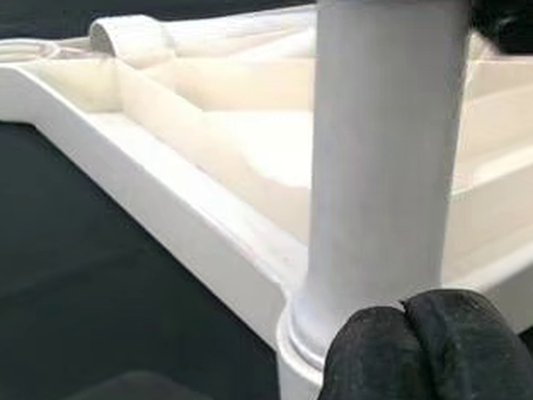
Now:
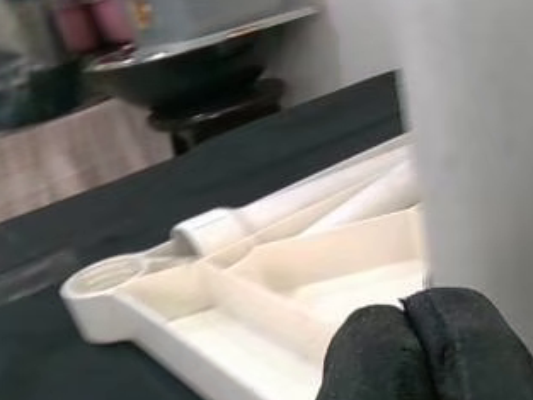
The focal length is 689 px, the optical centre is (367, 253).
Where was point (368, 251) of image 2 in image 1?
[289, 90]
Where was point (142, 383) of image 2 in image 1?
[34, 164]
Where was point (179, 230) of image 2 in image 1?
[99, 25]
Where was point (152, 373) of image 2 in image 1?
[46, 157]
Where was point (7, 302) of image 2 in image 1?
out of view
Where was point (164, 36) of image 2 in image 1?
out of view
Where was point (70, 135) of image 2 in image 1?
out of view
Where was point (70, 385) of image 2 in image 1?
out of view
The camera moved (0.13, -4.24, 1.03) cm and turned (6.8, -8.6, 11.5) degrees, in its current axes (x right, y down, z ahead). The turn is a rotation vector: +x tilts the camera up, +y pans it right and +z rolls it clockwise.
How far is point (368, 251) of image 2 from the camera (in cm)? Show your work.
In image 1: (289, 90)
Lens distortion: small
Without the rotation = (289, 90) rotated by (-6.8, 8.6, -11.5) degrees = (371, 183)
Shift in y = 183 − 251 = -68 px
Pixels from centre = 183 − 253 = -70 px
Depth = (focal length × move down − pixels from centre × move ahead) ÷ shift = (689 × (-4.24) − (-70) × 1.03) ÷ (-68) = (-2921.36 − (-72.1)) ÷ (-68) = -2849.26 ÷ (-68) = 41.9 cm
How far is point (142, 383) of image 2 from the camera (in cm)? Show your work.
In image 1: (34, 164)
Lens distortion: small
Without the rotation = (34, 164) rotated by (-6.8, 8.6, -11.5) degrees = (152, 303)
Shift in y = 303 − 383 = -80 px
Pixels from centre = 303 − 253 = 50 px
Depth = (focal length × move down − pixels from centre × move ahead) ÷ shift = (689 × (-4.24) − 50 × 1.03) ÷ (-80) = (-2921.36 − 51.5) ÷ (-80) = -2972.86 ÷ (-80) = 37.2 cm
